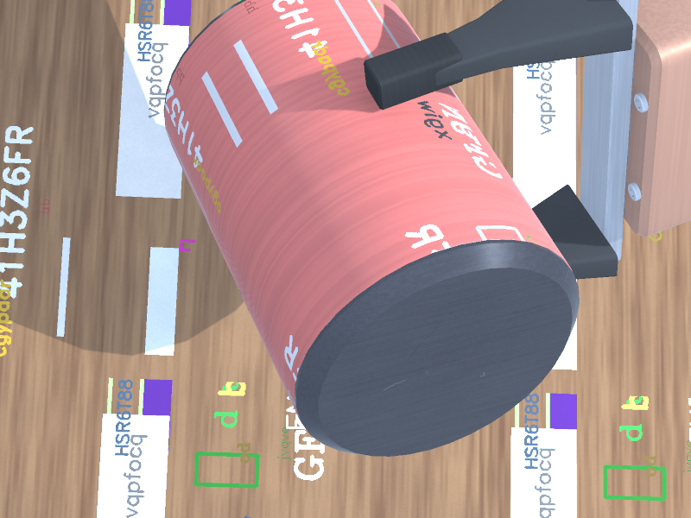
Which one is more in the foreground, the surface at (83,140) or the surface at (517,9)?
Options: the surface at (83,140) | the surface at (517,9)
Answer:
the surface at (517,9)
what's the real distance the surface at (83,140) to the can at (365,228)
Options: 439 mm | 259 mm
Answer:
439 mm
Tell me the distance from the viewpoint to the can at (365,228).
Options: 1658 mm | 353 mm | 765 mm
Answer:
353 mm
